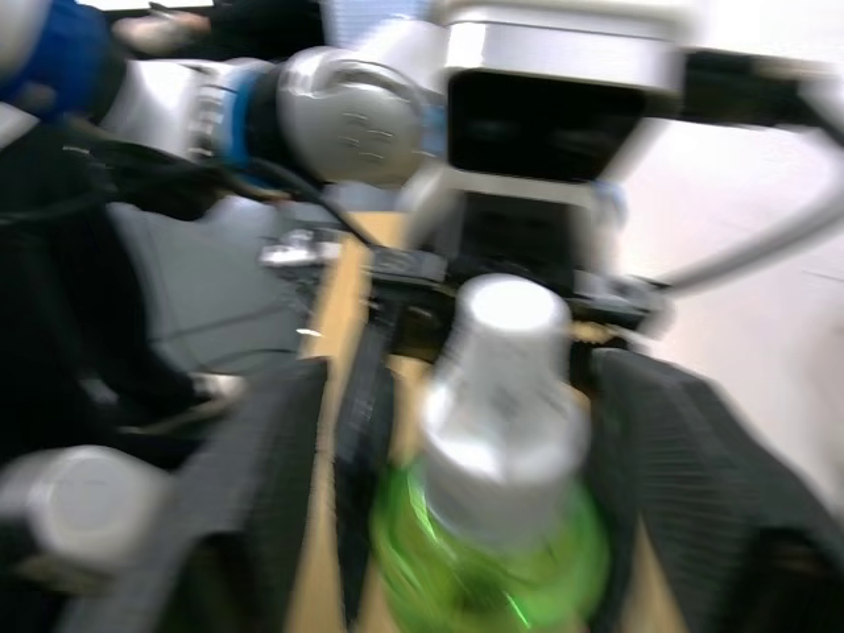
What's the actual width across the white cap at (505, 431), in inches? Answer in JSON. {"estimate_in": 1.1}
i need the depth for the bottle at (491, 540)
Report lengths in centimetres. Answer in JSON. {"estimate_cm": 9.4}
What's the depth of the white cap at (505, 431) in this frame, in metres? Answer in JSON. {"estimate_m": 0.087}
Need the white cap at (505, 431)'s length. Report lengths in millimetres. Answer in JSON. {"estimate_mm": 49}
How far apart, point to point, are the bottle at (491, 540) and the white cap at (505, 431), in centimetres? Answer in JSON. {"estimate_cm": 2.3}
